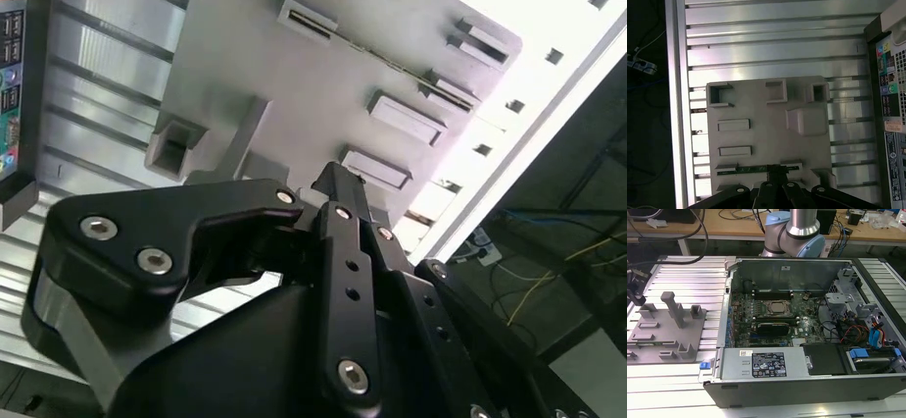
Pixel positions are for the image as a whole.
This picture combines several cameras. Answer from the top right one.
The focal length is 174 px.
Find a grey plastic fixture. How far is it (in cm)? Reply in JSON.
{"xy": [757, 113], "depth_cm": 30.9}
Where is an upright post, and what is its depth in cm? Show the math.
Pixel: (805, 119)
Edges: (805, 108), (807, 136)
Size in pixels = sqrt((807 - 805)^2 + (136 - 108)^2) = 28 px
Actual size ≈ 2.8 cm
Distance = focal length * actual size / size in pixels = 174 * 2.8 / 28 = 17.4 cm
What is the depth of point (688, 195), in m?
0.310
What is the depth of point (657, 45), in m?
1.145
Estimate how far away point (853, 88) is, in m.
0.321
